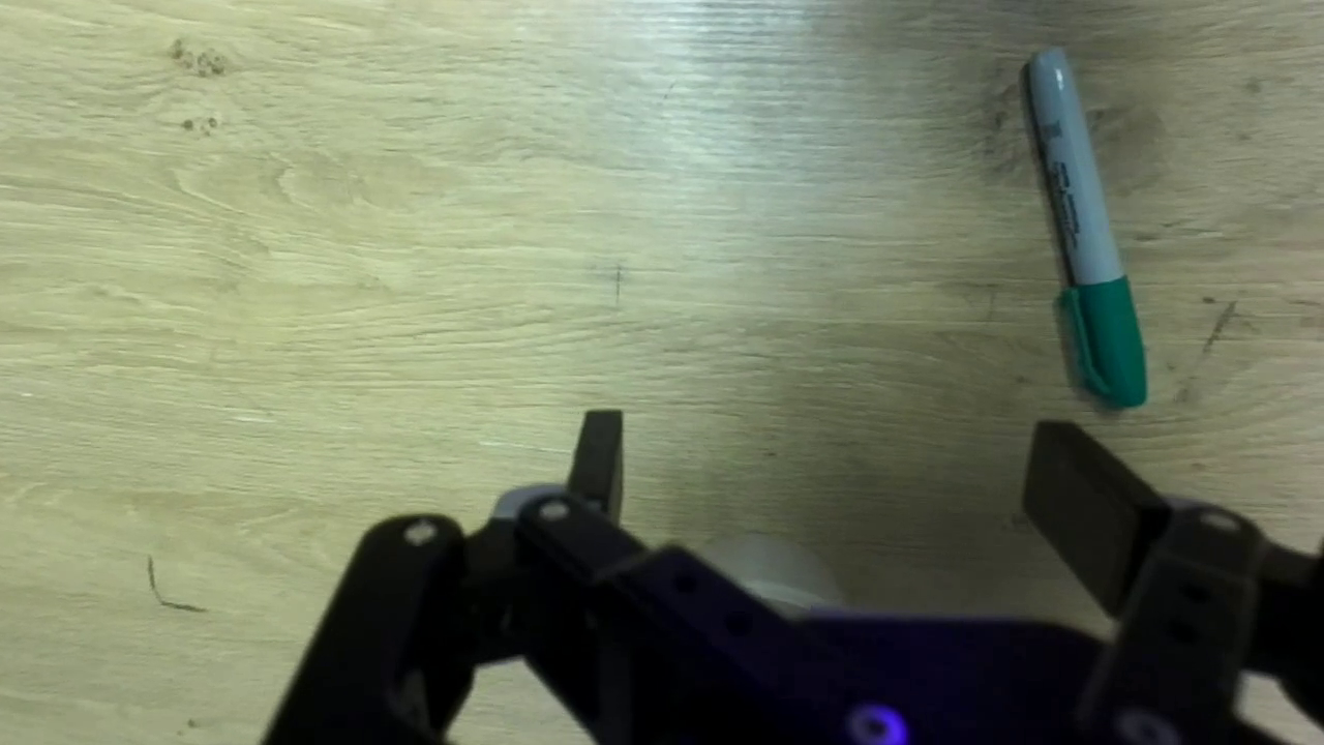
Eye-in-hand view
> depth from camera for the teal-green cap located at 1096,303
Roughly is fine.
roughly 28 centimetres
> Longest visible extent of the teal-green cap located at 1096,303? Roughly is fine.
roughly 5 centimetres
